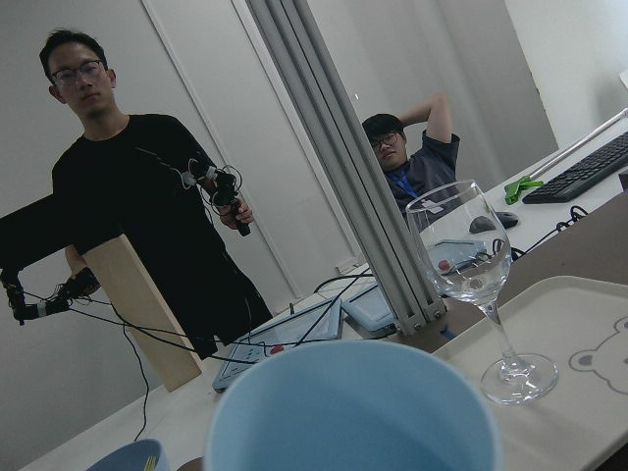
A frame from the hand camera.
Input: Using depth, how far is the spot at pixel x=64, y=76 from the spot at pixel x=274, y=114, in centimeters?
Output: 120.1
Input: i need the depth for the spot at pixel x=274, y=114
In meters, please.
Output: 2.459
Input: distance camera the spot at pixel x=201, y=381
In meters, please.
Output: 1.090
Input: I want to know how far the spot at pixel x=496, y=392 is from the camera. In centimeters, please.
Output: 42.3
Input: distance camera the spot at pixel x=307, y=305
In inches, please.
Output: 46.9
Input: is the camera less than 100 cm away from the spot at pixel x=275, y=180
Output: No.
